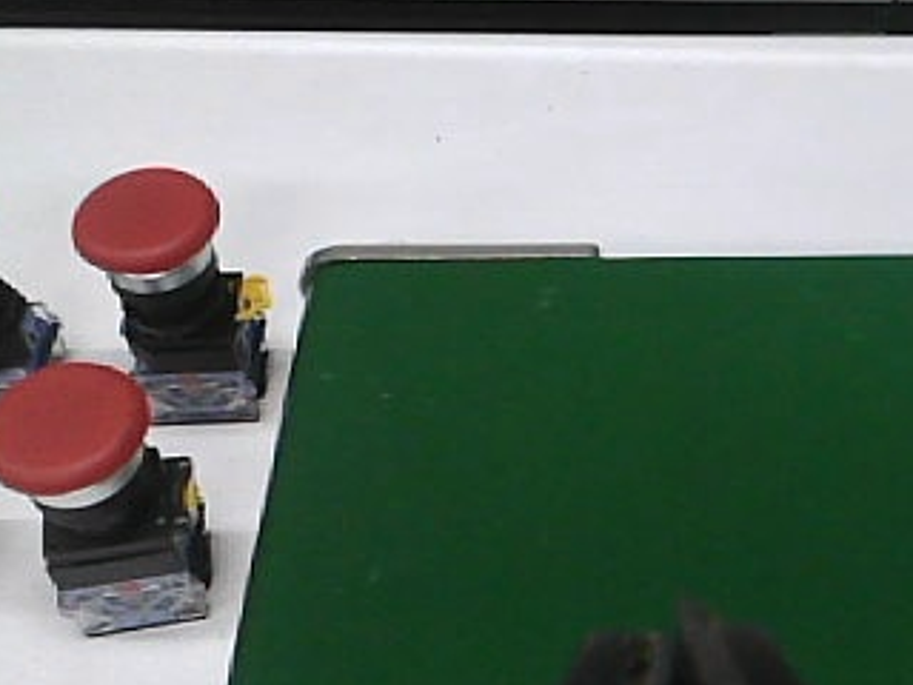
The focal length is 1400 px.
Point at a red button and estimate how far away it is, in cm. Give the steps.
Pixel: (144, 221)
Opposite edges: (75, 222), (215, 222)
Size in the image = 215 − 75 = 140 px
Real size ≈ 3.6 cm
Depth = focal length × real size ÷ size in the image = 1400 × 3.6 ÷ 140 = 36.0 cm
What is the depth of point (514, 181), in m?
0.490
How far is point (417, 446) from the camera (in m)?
0.335
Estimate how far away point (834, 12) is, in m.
0.543
